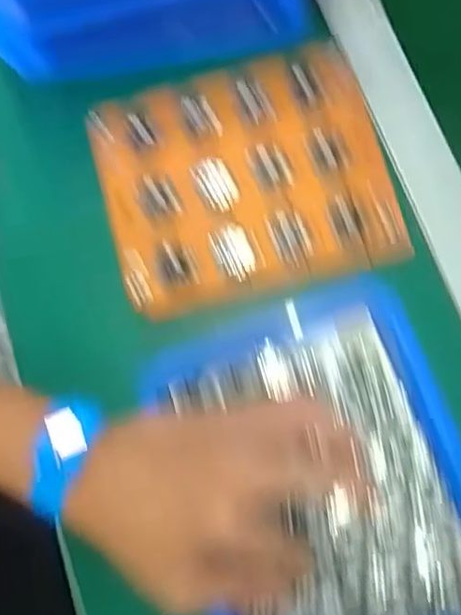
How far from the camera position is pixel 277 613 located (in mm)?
340

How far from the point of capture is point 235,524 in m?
0.295

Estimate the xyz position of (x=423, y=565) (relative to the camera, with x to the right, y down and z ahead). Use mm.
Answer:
(114, 153, 341)

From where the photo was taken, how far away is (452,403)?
36.6 cm

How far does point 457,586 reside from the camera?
338mm

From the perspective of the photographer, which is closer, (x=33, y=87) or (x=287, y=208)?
(x=287, y=208)

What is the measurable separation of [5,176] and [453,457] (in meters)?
0.922

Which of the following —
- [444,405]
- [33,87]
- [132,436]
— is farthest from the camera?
[33,87]

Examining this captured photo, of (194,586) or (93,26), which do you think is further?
(93,26)

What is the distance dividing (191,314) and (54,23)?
0.694 ft

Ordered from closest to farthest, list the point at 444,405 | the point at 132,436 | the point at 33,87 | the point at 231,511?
the point at 231,511 → the point at 132,436 → the point at 444,405 → the point at 33,87

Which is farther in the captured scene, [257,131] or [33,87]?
[33,87]

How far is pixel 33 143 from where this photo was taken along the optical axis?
3.269ft

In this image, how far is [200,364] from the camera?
1.220 ft

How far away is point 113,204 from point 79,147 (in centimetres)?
69.0

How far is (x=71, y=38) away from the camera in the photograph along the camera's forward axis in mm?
389

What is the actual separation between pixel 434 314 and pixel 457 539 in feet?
0.450

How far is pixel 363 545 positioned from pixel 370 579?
0.020m

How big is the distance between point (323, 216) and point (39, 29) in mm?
225

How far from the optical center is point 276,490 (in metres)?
0.300

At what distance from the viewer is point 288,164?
39.0 cm

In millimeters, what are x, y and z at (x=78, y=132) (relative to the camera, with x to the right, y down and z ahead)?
(-267, -307, 997)

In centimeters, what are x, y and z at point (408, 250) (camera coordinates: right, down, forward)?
(11.6, -3.7, 37.1)
